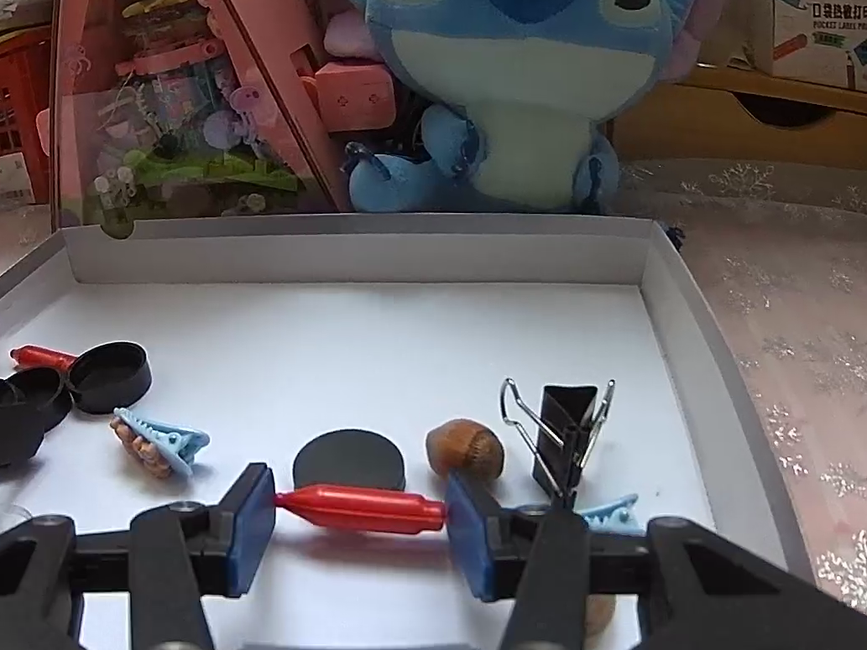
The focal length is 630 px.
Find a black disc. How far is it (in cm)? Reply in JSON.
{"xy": [364, 460], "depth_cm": 18.4}
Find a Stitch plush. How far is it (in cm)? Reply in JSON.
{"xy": [514, 5], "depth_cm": 22.8}
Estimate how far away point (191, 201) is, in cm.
32.1
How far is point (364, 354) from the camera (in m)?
0.241
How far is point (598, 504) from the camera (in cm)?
16.8
